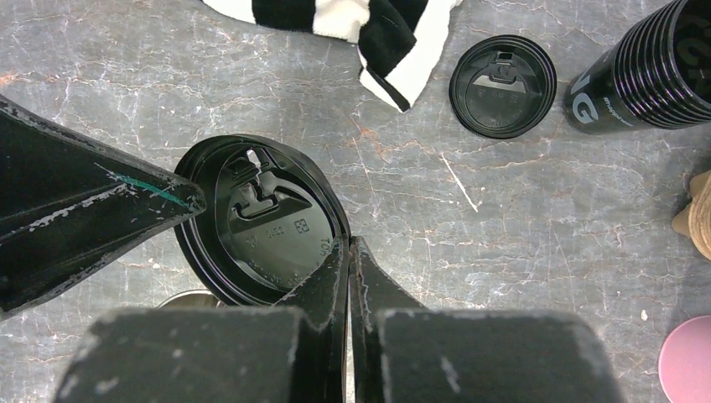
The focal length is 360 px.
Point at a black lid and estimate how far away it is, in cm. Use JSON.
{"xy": [502, 84], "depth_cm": 33.8}
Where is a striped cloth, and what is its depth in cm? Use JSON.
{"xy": [398, 28], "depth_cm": 32.1}
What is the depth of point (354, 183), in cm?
36.1
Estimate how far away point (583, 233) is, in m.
0.364
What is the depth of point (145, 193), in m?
0.140
